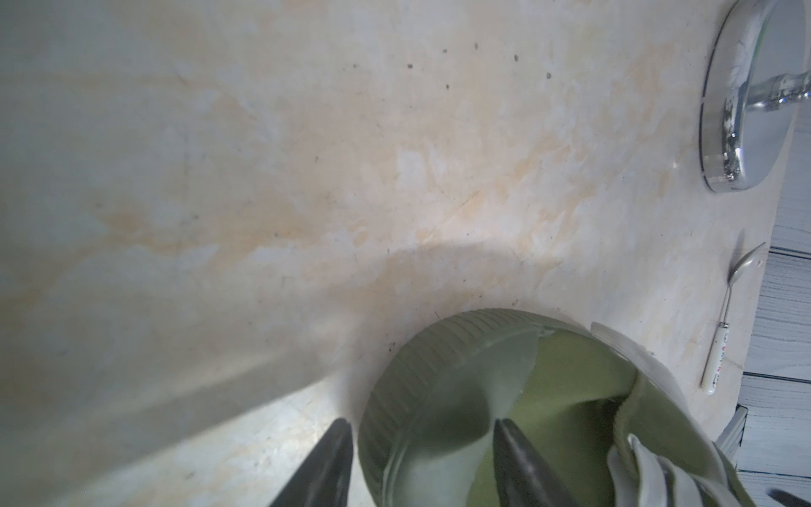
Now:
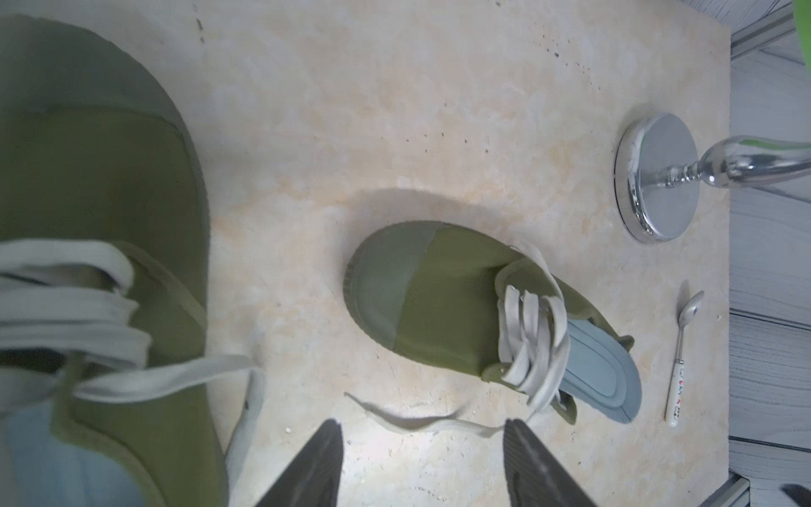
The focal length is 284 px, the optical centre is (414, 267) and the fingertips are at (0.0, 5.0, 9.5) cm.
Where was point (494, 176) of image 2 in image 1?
[558, 124]
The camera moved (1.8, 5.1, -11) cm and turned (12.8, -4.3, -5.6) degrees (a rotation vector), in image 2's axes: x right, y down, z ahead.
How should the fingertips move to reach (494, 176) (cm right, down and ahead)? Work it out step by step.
Match in image 1: (558, 124)
Lens distortion: small
Without the rotation = (558, 124) rotated by (-12.8, 4.3, 5.6) degrees = (583, 207)
Parallax in x = 583 - 494 = 89 px
Pixels from centre = 583 - 414 = 169 px
Depth = (focal length * move right - pixels from centre * move ahead) / parallax = (284 * 1.8 - 169 * (-11)) / 89 = (511.2 - (-1859)) / 89 = 2370.2 / 89 = 26.6 cm
Right of the camera: about 7.5 cm
Down from the camera: about -8.0 cm
From the fingertips = (right, down, depth) - fingertips = (7.5, -8.0, 26.6) - (0.0, 5.0, 9.5) = (7.5, -13.0, 17.1) cm
Between the fingers? no
